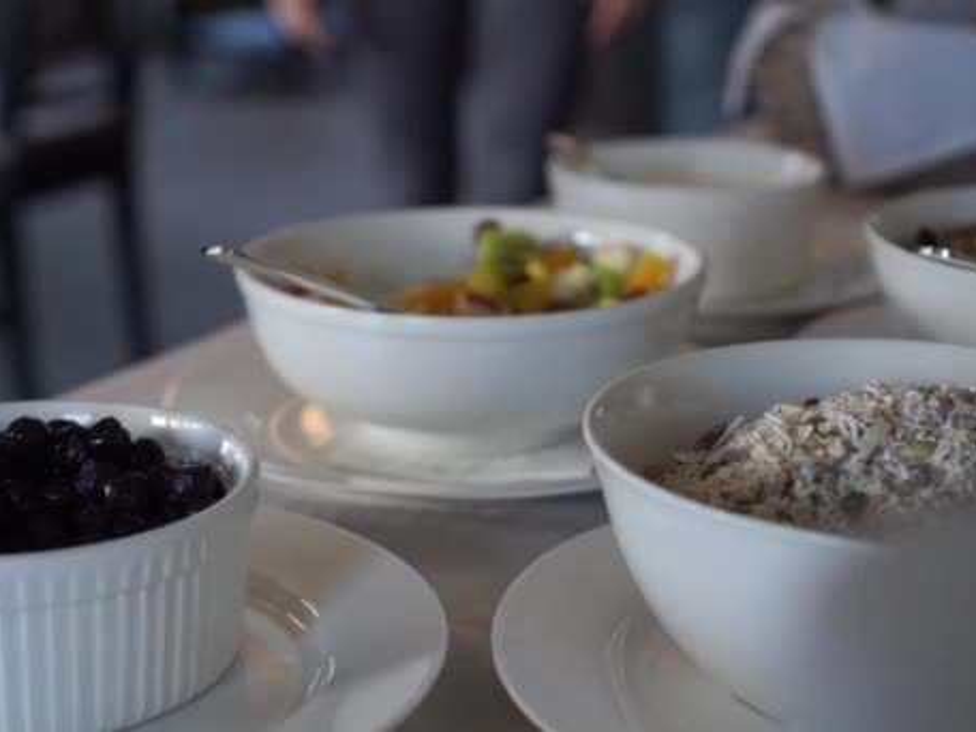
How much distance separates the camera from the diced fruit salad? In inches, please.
Approximately 50.6 inches.
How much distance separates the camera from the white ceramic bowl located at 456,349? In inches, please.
Approximately 44.9 inches.
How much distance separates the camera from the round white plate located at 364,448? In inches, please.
Approximately 47.2 inches.
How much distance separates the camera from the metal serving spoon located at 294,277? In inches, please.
Approximately 46.1 inches.
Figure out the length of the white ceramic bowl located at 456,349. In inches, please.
Approximately 8.2 inches.
